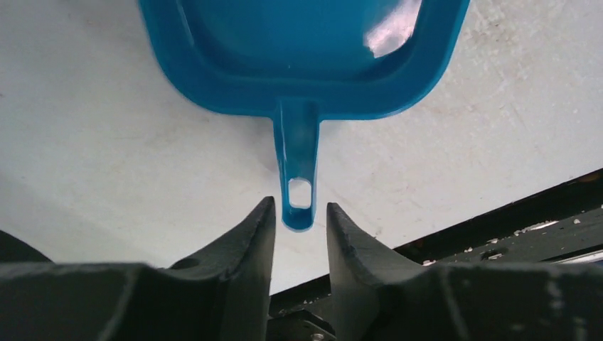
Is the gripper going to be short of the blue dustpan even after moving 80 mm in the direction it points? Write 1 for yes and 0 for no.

0

